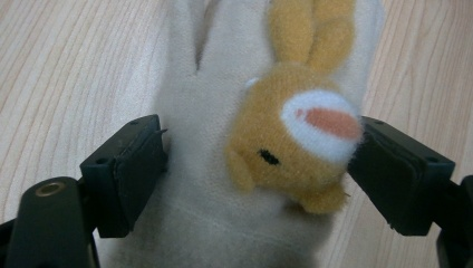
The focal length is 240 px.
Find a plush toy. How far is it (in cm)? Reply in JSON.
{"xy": [296, 132], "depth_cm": 6.4}
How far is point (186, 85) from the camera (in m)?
0.084
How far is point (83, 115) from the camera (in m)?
0.118
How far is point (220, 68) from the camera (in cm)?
7.9
